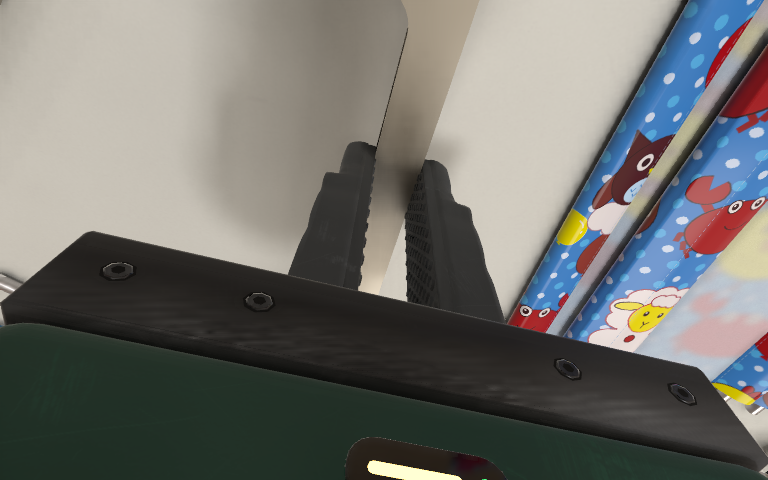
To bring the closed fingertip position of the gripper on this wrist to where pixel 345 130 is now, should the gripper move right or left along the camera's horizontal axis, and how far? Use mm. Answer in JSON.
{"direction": "left", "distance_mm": 23}

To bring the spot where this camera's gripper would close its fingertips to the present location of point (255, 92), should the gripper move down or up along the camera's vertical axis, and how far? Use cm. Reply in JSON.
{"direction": "up", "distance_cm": 4.9}

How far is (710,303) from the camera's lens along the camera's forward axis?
297mm

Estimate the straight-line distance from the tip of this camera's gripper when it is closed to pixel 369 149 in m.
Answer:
0.018

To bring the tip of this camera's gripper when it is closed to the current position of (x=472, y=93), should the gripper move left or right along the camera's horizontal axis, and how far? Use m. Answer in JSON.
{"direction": "right", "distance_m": 0.040}

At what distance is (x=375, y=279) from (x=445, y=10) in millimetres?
114

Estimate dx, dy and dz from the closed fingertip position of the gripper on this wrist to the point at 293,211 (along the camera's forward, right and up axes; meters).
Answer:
(0.089, -0.057, -0.008)

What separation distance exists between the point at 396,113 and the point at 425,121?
0.011 metres

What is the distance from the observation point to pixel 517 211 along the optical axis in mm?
263

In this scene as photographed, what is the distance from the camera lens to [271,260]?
0.299m

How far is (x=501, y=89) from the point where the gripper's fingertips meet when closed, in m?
0.081

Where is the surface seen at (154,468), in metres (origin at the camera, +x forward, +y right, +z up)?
(0.044, -0.022, -0.022)

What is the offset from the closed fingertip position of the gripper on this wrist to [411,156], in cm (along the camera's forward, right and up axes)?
(-1.7, 0.7, 0.6)

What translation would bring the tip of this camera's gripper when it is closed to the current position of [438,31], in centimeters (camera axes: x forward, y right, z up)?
(-4.4, 1.4, 4.0)

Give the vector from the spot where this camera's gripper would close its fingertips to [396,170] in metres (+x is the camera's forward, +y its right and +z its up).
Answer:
(-0.013, 0.002, 0.001)

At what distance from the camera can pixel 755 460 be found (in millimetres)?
68

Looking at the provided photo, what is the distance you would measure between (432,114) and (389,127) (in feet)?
0.052

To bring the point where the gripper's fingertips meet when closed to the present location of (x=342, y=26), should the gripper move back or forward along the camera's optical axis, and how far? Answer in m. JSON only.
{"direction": "forward", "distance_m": 0.022}

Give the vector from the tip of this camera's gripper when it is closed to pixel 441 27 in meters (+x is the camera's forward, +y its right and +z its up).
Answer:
(-0.045, 0.015, 0.040)

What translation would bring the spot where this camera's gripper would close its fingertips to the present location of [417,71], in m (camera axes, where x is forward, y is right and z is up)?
(-0.036, 0.008, 0.030)
